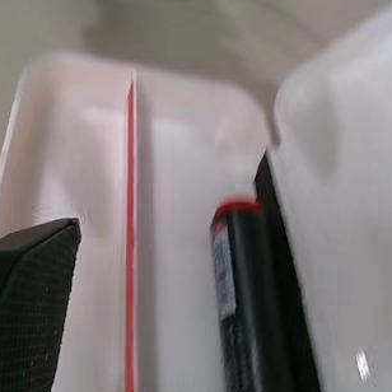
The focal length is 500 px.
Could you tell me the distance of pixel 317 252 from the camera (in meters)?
0.158

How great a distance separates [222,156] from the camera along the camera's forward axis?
7.91 inches

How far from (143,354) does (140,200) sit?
56 mm

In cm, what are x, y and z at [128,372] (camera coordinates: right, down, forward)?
(-1.9, 4.9, 13.9)

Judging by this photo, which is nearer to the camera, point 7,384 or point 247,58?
point 7,384

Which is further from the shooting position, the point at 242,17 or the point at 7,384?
the point at 242,17

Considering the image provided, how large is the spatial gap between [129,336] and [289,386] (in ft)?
0.158

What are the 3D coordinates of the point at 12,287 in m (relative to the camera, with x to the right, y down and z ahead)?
(-0.025, 0.012, 0.069)

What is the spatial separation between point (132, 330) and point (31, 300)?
75 mm

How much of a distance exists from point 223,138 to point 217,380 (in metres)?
0.101

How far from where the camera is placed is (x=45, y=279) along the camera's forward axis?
0.273ft

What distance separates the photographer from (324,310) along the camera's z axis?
148 mm

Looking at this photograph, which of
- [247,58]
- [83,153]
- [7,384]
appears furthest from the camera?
[247,58]

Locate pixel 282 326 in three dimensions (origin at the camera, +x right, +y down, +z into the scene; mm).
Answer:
(24, 36, 138)

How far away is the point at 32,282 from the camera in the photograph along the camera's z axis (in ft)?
0.252

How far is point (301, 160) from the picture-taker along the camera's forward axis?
0.588 feet

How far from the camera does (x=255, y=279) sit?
144mm

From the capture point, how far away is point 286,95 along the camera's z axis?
0.644 feet

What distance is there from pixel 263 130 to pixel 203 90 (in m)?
0.030

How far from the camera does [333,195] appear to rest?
0.545 feet

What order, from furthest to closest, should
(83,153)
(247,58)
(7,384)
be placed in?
(247,58), (83,153), (7,384)

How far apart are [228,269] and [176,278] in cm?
2.0
